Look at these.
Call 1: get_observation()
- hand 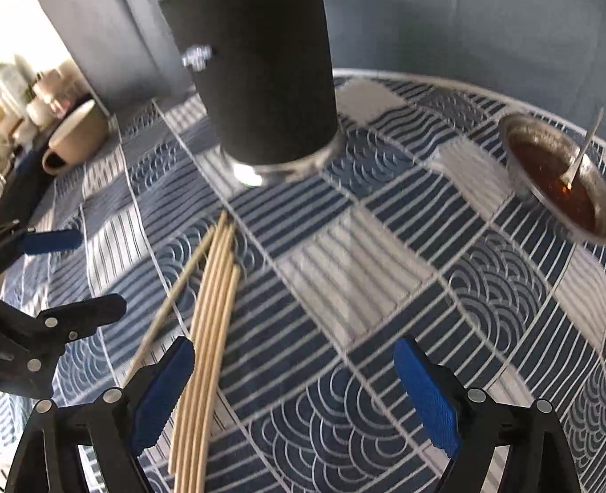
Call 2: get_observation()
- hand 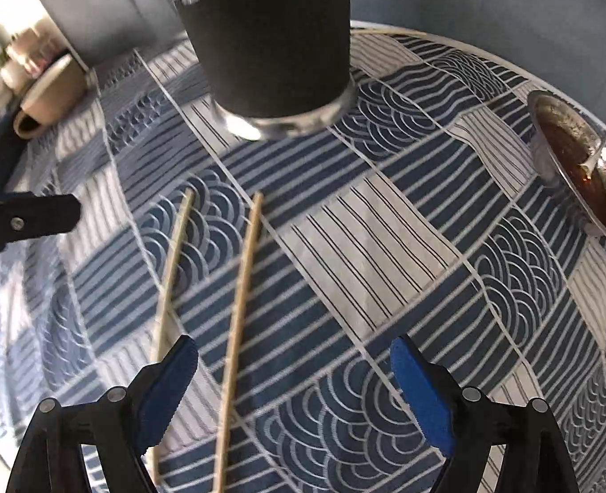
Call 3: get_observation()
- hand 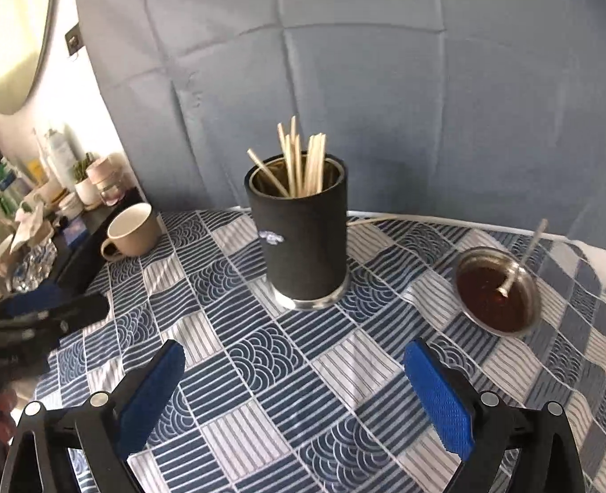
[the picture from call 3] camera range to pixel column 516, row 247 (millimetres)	373
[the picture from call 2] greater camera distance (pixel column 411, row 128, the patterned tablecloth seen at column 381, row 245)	pixel column 411, row 128
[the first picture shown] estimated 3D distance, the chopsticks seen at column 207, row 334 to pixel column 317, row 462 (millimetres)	101
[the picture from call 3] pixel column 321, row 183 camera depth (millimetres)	308
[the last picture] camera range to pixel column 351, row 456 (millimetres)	208
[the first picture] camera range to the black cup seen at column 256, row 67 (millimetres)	137
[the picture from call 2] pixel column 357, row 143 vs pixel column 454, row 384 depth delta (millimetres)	98
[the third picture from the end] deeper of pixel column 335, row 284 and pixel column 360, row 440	pixel column 335, row 284
